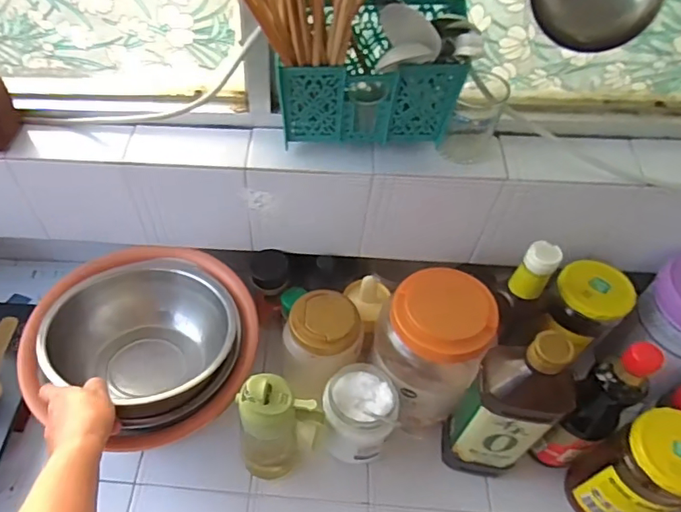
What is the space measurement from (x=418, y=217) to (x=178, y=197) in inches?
12.08

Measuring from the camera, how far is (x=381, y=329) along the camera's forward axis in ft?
2.107

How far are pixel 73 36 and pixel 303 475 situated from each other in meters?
0.611

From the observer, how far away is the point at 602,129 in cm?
66.9

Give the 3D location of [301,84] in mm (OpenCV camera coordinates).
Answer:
(-43, -171, 535)

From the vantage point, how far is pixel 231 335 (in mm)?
607

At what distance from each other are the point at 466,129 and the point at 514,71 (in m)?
0.103

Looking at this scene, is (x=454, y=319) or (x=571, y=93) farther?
(x=571, y=93)

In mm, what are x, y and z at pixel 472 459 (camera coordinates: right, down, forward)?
(155, 246, 628)

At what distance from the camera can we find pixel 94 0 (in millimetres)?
559

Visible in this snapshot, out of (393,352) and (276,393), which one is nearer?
(276,393)

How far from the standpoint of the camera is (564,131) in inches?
26.39

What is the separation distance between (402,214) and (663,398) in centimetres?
40.1

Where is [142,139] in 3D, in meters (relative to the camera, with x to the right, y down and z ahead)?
(-0.248, -0.144, 0.625)

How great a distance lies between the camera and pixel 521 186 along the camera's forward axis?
0.636 m

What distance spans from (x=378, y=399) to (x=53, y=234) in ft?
1.664

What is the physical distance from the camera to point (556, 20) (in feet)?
1.697

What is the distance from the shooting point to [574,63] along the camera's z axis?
642mm

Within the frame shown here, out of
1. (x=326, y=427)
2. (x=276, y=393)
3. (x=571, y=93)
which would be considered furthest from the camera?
(x=571, y=93)

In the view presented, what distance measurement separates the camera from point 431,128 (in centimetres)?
60.0

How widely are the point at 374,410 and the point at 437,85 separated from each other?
0.357 m

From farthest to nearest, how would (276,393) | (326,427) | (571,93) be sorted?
1. (571,93)
2. (326,427)
3. (276,393)
